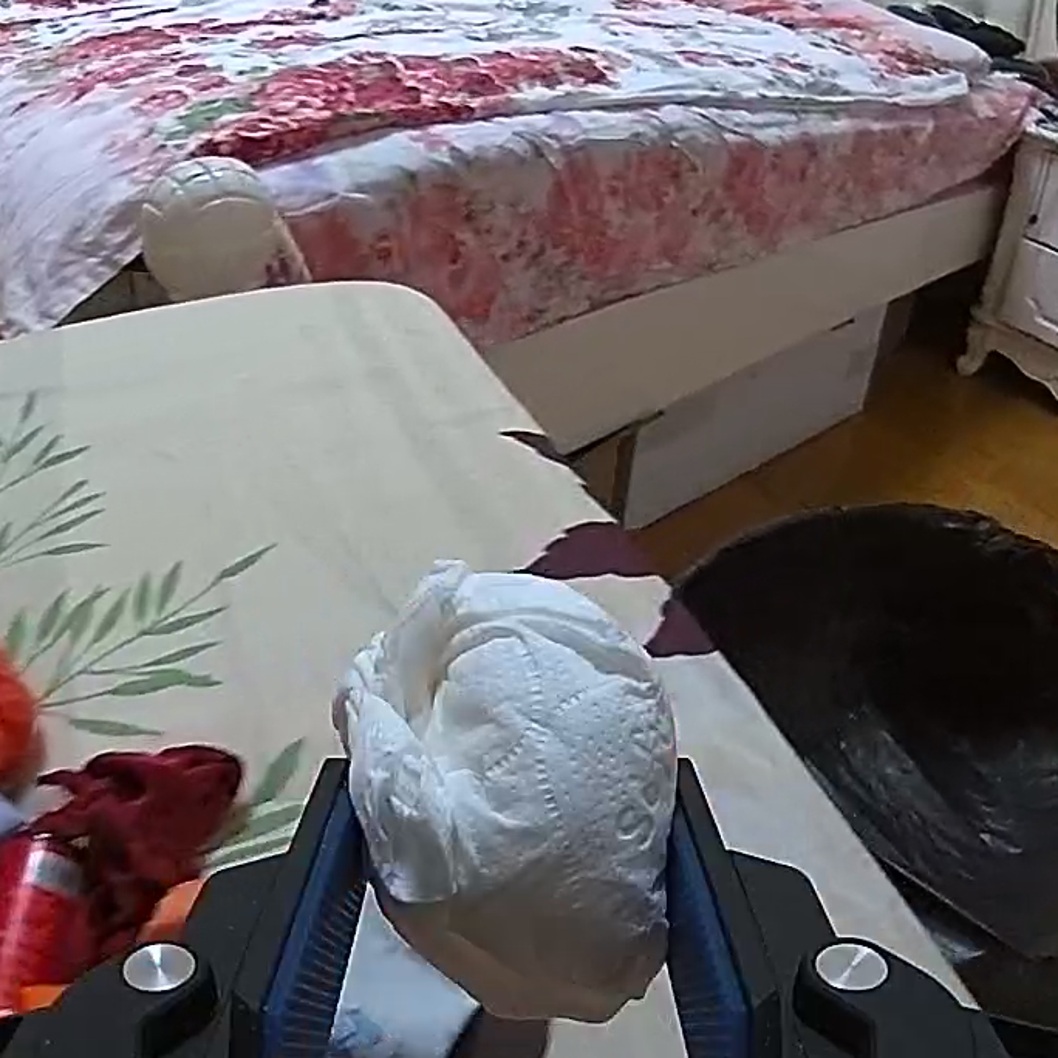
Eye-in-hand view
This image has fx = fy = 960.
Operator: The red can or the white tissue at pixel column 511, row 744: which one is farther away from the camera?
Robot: The red can
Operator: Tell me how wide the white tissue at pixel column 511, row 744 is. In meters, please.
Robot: 0.036 m
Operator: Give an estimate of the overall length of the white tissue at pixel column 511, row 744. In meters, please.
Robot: 0.053 m
